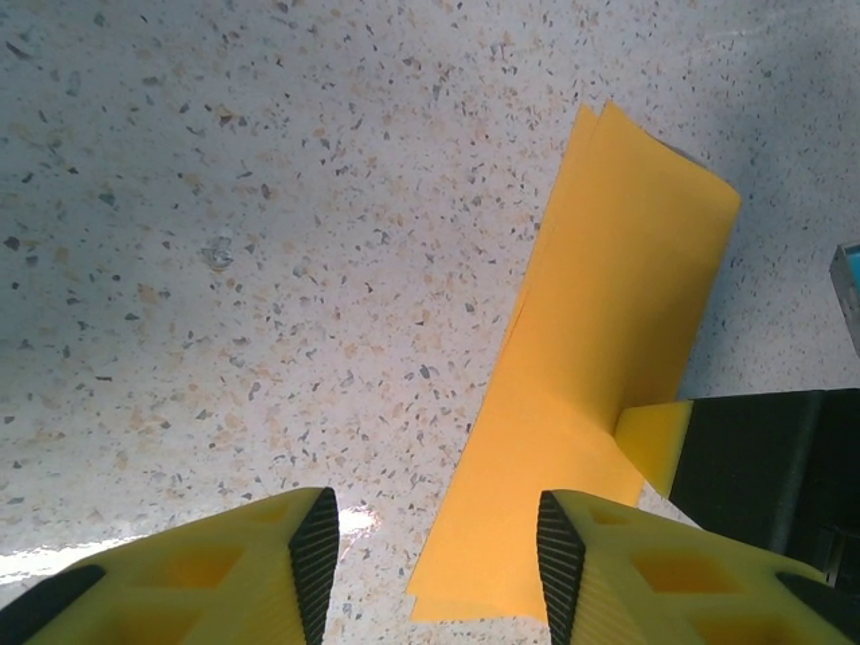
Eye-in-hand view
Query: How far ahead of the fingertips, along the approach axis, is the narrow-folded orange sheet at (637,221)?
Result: 15.1 cm in the pointing direction.
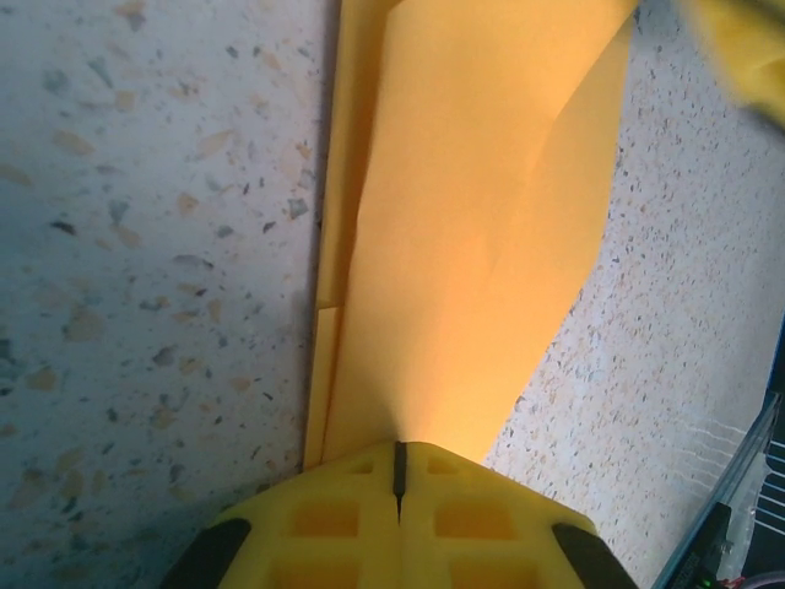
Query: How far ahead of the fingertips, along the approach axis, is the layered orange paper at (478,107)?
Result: 2.6 cm in the pointing direction.
